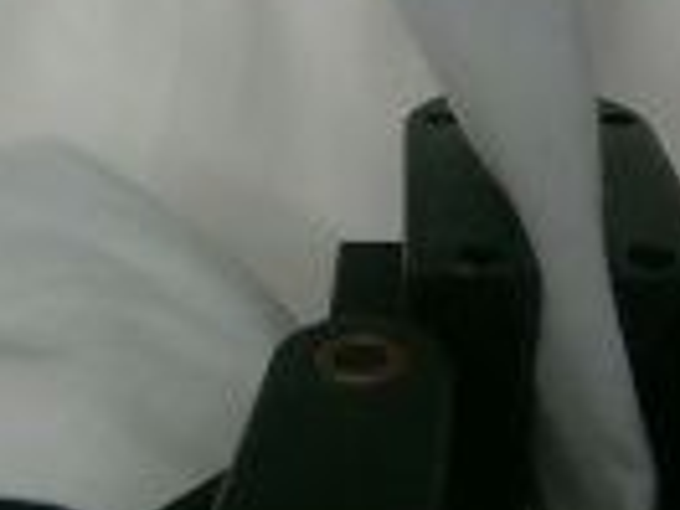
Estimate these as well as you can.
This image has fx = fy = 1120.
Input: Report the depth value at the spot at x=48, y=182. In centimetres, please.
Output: 18.8 cm.
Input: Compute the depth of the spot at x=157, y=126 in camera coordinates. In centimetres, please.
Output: 18.9 cm.
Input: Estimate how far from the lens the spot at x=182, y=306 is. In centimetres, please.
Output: 17.5 cm.
